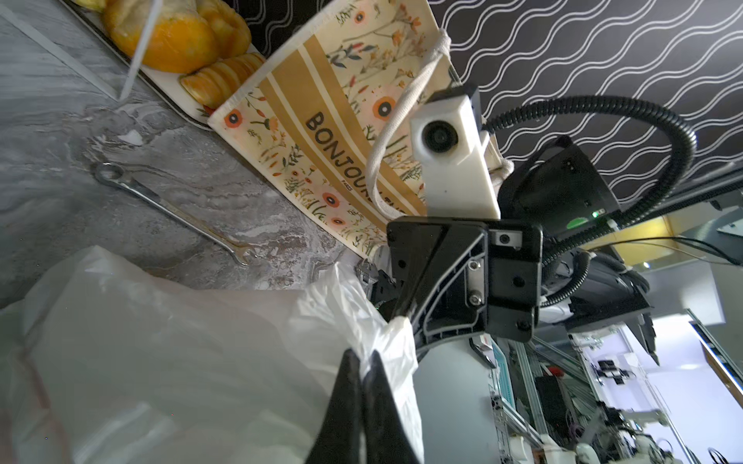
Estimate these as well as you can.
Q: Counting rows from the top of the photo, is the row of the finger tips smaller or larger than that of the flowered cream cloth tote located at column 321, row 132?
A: larger
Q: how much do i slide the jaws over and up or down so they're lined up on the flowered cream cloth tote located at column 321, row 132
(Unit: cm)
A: left: 5.3 and up: 2.8
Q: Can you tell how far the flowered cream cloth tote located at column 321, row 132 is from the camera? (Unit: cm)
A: 34.2
